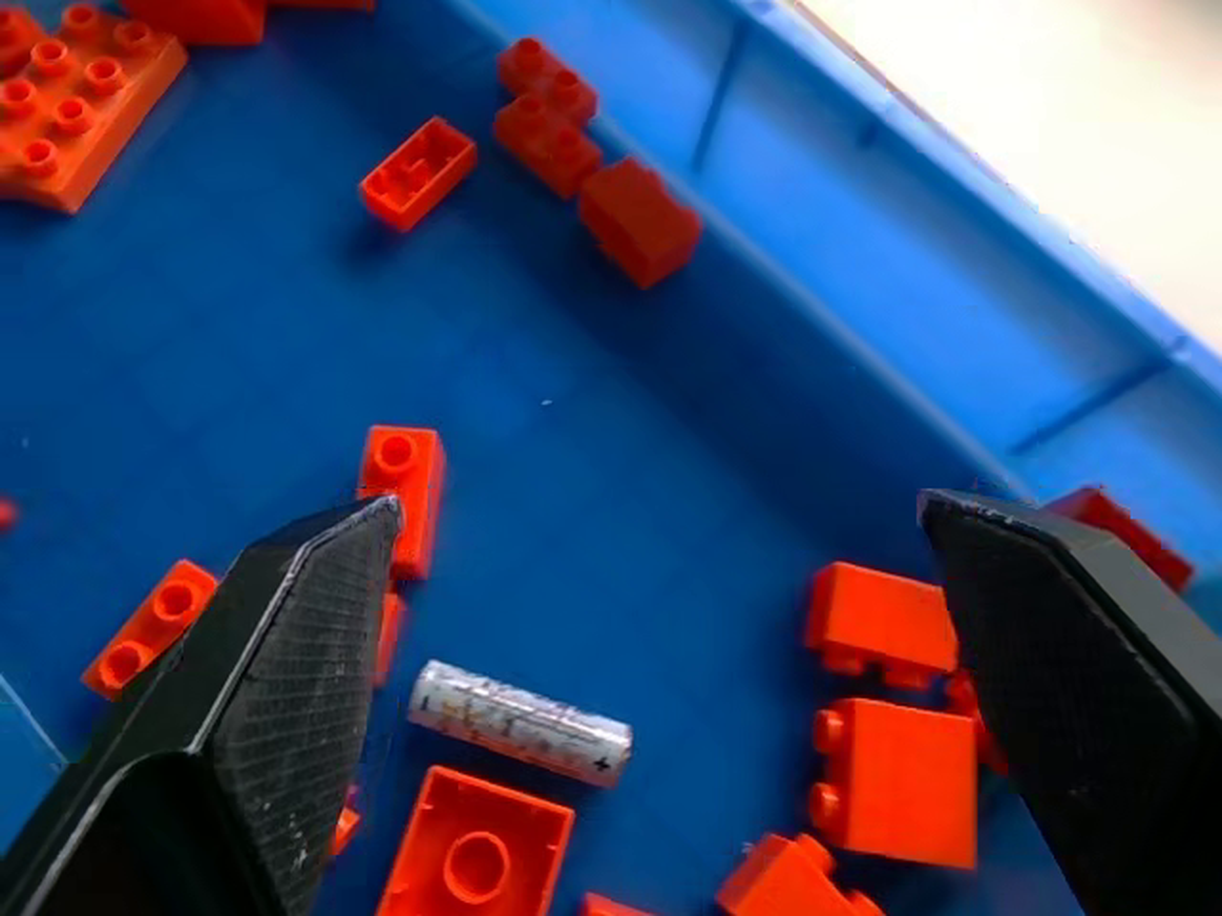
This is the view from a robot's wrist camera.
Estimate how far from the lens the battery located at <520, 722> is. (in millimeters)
147

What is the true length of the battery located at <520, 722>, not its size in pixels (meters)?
0.04

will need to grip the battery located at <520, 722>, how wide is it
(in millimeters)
13

